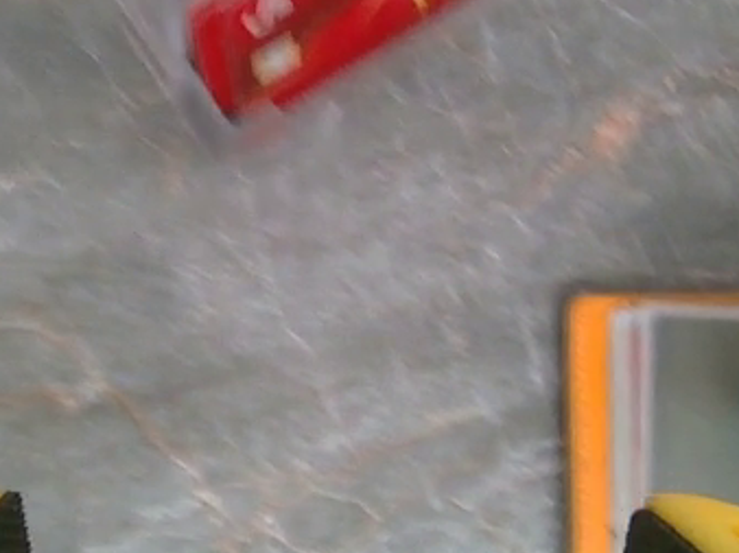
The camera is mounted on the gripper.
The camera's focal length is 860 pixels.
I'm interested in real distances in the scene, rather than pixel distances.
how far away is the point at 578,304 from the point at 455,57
The distance is about 7.5cm.
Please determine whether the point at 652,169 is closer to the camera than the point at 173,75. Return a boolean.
false
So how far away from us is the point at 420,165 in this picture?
The camera is 22.8cm from the point at 420,165.
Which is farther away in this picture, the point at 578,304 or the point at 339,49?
The farther one is the point at 578,304.
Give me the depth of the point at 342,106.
Estimated at 22.2cm.
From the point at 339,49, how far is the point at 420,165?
I'd say 4.2cm.
